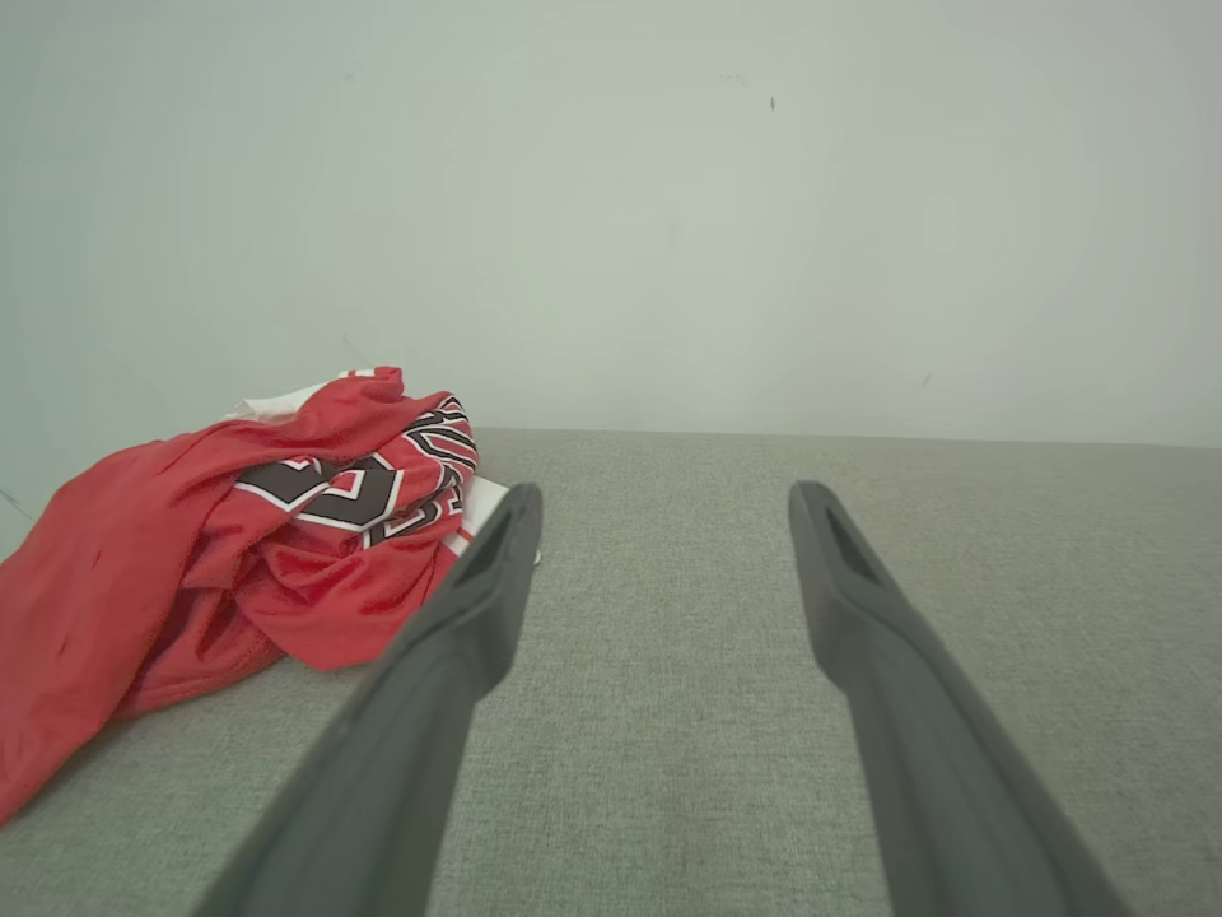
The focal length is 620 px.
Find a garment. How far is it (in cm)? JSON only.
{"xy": [161, 572], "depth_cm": 23.2}
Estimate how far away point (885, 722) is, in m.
0.071
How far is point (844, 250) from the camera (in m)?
0.578
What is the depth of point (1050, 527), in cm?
35.5
